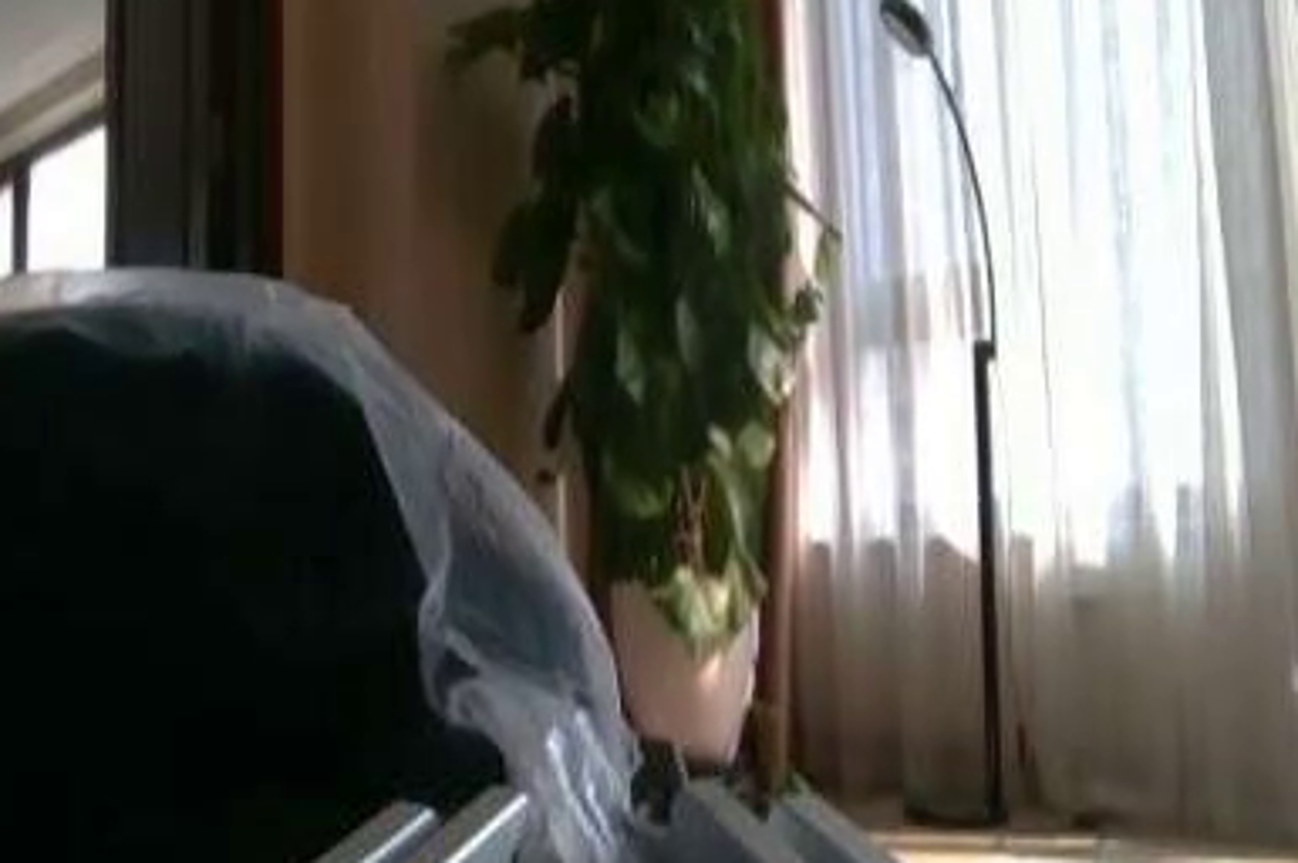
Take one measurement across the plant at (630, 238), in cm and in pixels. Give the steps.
True size ≈ 64.4 cm
Opposite edges: (498, 280), (791, 189)
Size in pixels = √((791 − 498)² + (280 − 189)²) = 307 px
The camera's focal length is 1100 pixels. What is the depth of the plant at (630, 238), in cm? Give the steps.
Depth = focal length × true size / size in pixels = 1100 × 64.4 / 307 = 230.7 cm
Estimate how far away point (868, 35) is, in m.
2.834
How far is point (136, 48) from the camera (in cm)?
309.1
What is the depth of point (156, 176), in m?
2.936
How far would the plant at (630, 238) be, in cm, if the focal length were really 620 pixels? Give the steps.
Depth = focal length × true size / size in pixels = 620 × 64.4 / 307 = 130.1 cm
